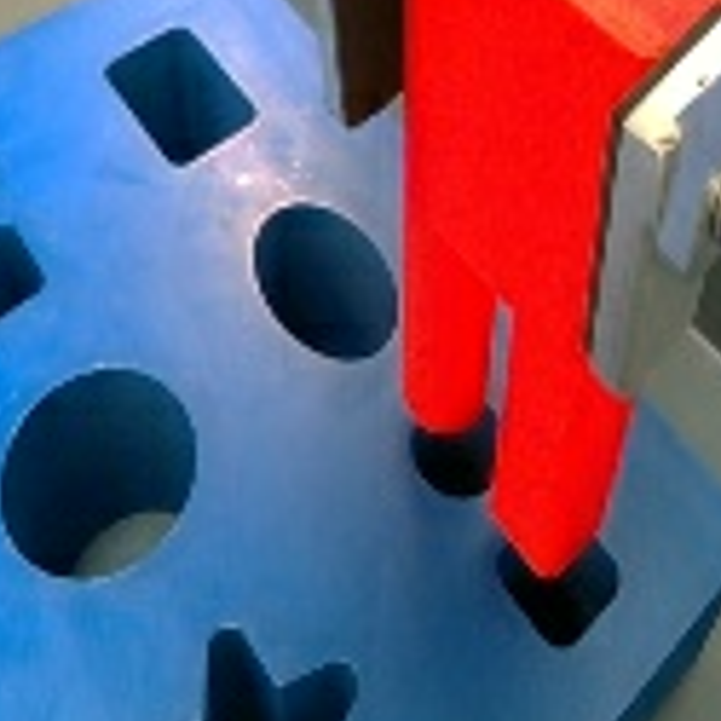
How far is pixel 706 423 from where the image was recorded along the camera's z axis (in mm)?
274

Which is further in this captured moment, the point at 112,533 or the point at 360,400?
the point at 112,533

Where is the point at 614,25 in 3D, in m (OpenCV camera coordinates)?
(0.031, -0.030, 0.106)

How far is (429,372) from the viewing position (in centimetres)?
18.7

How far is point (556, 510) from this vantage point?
0.16 metres

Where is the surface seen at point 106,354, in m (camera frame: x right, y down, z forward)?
(-0.061, -0.001, 0.226)

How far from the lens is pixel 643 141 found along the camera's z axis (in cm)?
9.9

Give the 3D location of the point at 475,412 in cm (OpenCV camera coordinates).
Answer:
(2.6, 0.9, 19.8)

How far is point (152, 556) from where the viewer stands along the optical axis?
0.657 ft

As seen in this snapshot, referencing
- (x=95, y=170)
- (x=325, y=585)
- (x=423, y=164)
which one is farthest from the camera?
(x=95, y=170)

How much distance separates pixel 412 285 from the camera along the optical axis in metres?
0.18

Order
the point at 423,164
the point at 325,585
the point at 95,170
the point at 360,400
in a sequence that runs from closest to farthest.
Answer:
the point at 423,164
the point at 325,585
the point at 360,400
the point at 95,170

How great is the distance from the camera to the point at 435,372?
0.19 meters

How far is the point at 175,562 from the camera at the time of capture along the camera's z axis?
0.20 meters

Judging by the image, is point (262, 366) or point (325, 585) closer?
point (325, 585)

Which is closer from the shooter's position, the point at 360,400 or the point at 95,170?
the point at 360,400

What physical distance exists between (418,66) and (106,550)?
157 mm

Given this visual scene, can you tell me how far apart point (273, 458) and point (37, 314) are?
0.07 metres

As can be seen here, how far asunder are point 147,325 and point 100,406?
19 mm

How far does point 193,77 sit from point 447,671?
17.6 cm

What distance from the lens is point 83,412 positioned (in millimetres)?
231

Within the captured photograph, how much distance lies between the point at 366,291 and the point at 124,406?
0.07m

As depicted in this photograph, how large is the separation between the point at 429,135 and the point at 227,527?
0.09m
